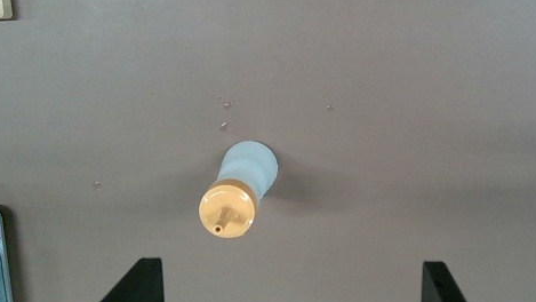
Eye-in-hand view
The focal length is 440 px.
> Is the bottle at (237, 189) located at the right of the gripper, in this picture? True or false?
false
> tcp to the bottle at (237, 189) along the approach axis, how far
Approximately 9.6in.
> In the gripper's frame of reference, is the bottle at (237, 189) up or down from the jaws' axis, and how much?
1.7in down.
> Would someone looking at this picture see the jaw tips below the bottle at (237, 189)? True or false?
True.
